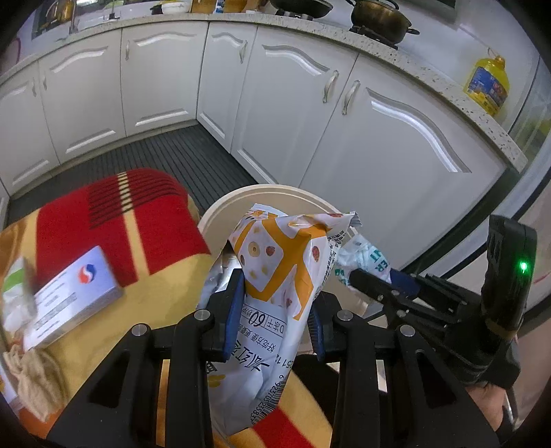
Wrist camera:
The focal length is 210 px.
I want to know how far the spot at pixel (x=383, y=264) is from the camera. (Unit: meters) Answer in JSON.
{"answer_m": 0.17}
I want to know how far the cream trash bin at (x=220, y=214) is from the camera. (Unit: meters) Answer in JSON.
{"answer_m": 0.32}
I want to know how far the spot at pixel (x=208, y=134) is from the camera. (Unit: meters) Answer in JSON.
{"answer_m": 1.19}
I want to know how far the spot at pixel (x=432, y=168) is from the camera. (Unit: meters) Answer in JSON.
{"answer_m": 0.37}
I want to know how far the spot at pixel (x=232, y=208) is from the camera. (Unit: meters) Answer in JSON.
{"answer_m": 0.33}
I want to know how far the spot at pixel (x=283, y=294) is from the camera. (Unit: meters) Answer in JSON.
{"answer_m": 0.09}
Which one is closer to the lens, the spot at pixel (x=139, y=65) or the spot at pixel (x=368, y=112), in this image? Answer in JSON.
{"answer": "spot at pixel (x=368, y=112)"}
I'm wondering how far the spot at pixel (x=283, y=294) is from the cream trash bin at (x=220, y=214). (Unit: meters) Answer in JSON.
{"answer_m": 0.25}
